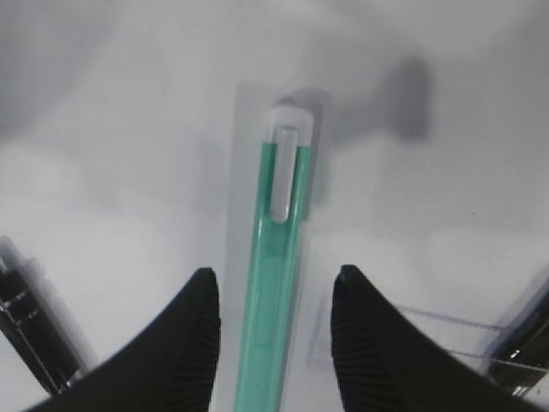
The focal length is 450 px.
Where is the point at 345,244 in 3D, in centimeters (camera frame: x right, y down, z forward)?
(2.5, 1.3, 15.8)

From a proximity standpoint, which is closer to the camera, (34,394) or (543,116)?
(543,116)

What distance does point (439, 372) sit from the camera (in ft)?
0.24

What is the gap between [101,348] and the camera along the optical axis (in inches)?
6.67

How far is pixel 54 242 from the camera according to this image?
159 mm

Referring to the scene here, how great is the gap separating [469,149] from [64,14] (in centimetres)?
13.7

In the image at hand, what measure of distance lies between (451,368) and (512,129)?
0.10 meters

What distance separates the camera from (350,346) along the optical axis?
9.8 cm

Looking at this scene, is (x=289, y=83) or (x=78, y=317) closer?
(x=289, y=83)

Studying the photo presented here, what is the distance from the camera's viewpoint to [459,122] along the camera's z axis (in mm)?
146

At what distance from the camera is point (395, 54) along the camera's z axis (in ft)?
0.46

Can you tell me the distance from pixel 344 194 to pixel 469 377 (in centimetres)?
8.8

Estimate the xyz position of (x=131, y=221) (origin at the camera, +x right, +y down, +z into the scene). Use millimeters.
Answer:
(-49, 5, 156)

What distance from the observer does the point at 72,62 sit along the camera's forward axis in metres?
0.14

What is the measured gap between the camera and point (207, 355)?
0.10m

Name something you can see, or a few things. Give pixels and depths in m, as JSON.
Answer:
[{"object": "green knife", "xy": [274, 286], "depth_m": 0.153}]
